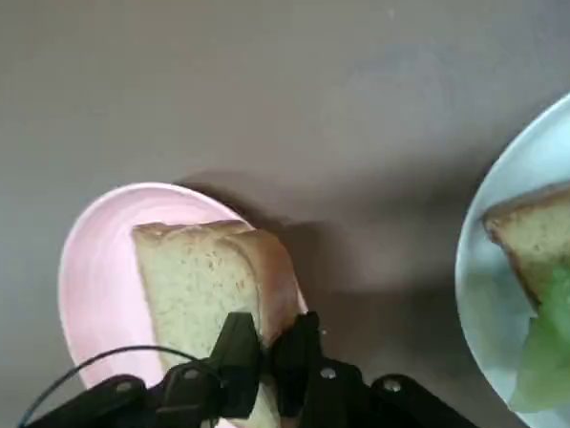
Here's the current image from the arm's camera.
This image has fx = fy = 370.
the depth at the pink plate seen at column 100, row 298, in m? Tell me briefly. That's 0.280 metres.
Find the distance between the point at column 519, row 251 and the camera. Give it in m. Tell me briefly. The camera is 0.152 metres from the point at column 519, row 251.
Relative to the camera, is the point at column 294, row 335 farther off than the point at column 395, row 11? Nope
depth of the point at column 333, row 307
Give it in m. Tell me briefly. I'd say 0.218 metres.
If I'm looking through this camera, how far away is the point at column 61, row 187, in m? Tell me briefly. 0.294 metres.
